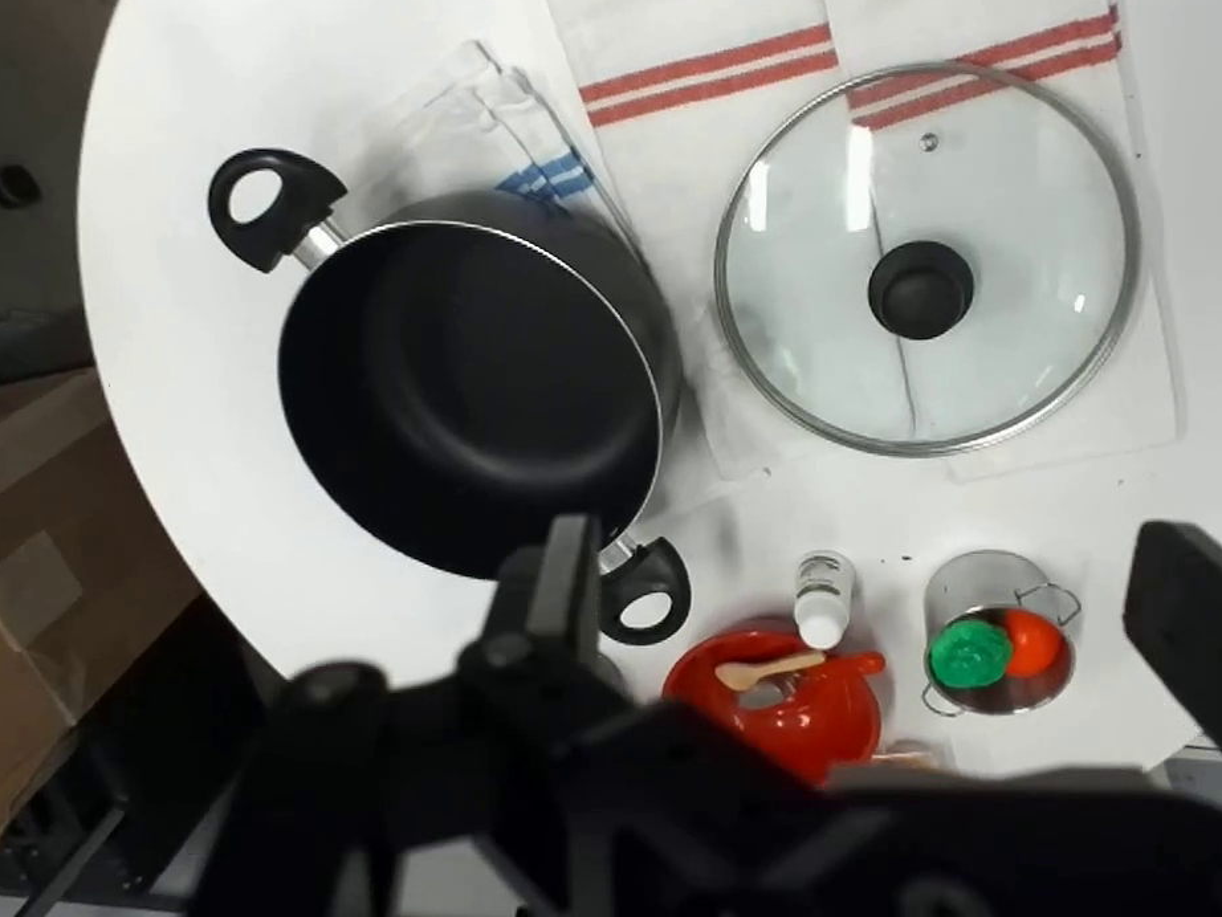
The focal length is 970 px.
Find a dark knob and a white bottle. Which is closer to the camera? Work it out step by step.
Dark knob: at (920, 278), depth ≈ 55.4 cm
White bottle: at (826, 581), depth ≈ 68.8 cm
Compare the depths: 55.4 < 68.8
Answer: dark knob
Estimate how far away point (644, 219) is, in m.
0.611
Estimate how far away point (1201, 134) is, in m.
0.537
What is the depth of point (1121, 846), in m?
0.089
